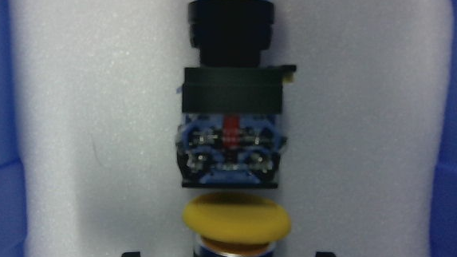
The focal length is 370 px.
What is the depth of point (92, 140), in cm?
15.8
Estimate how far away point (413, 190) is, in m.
0.157
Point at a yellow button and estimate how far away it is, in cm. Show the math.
Location: (223, 216)
Opposite edges: (183, 214), (289, 221)
Size in the image = √((289 − 183)² + (221 − 214)²) = 106 px
True size ≈ 3.9 cm
Depth = focal length × true size / size in the image = 370 × 3.9 / 106 = 13.6 cm
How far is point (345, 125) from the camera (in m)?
0.155
